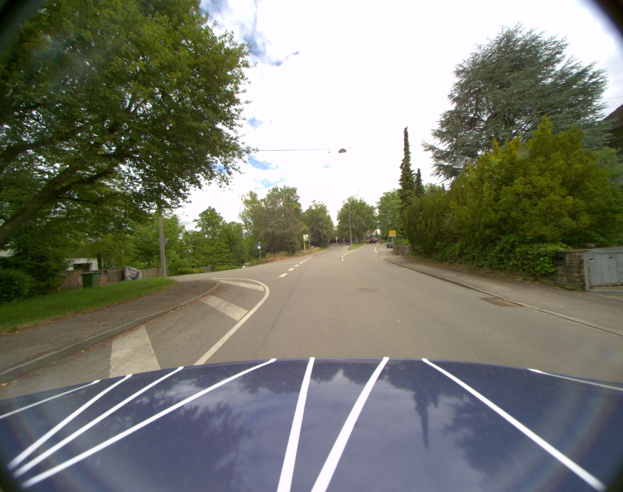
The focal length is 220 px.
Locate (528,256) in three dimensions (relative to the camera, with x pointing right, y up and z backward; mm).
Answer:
(6860, -245, -6966)

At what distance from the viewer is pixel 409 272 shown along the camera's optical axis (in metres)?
13.7

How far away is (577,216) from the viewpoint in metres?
6.03

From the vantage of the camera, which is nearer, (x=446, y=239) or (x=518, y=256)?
(x=518, y=256)

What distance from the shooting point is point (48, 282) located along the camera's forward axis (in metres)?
11.1

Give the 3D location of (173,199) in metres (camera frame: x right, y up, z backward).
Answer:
(-5.37, 1.88, -8.44)

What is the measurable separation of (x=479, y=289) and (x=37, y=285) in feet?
66.3

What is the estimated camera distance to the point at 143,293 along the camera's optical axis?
9.44 metres

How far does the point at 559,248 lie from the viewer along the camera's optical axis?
21.3ft

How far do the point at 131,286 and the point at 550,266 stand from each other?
18.0 m

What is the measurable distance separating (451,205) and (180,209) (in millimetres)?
12900

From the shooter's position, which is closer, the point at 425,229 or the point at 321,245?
the point at 425,229

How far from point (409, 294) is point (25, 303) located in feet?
49.7

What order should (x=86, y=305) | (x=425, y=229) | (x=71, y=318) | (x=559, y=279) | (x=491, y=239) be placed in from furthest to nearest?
(x=425, y=229), (x=491, y=239), (x=86, y=305), (x=559, y=279), (x=71, y=318)

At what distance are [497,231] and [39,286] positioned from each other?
1961 centimetres

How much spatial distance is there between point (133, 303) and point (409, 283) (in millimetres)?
11070

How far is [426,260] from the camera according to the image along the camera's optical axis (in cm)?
1460

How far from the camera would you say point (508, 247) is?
25.3ft

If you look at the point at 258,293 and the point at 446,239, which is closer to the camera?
the point at 258,293

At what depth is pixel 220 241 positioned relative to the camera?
183 feet

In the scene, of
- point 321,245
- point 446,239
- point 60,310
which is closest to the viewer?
point 60,310

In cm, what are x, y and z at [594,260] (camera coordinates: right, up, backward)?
(825, -35, -641)

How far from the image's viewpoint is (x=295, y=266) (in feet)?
59.2
